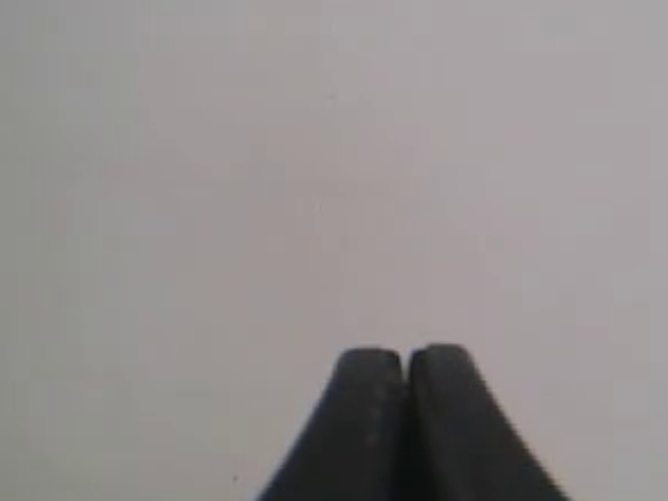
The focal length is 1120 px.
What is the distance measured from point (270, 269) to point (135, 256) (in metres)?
0.09

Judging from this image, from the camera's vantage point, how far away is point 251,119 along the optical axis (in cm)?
67.6

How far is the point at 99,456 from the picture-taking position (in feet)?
2.49

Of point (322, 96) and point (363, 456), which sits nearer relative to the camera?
point (363, 456)

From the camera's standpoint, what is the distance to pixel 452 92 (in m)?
0.64

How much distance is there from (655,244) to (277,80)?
241 millimetres

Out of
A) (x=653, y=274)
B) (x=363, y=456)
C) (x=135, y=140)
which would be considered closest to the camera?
(x=363, y=456)

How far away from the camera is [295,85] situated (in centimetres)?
66.4

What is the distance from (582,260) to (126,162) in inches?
11.18

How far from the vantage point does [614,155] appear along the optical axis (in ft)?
2.08

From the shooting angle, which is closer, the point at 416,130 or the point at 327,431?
the point at 327,431

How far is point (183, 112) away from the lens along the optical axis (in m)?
0.69

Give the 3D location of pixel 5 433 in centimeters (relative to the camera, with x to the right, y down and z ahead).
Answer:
(-21.4, 11.8, 77.1)

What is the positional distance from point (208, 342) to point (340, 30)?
0.21 m

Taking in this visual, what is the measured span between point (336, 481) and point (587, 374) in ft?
1.98

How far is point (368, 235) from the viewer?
26.72 inches

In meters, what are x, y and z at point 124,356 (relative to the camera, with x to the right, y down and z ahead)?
(-0.133, 0.066, 0.737)

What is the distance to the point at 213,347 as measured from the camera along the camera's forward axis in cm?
72.1

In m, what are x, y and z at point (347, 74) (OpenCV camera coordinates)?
(0.008, -0.104, 0.655)

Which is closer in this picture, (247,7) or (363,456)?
(363,456)

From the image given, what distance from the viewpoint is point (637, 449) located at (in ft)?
2.22

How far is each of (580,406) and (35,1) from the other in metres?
0.41

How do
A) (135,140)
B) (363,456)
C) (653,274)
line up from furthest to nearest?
(135,140), (653,274), (363,456)
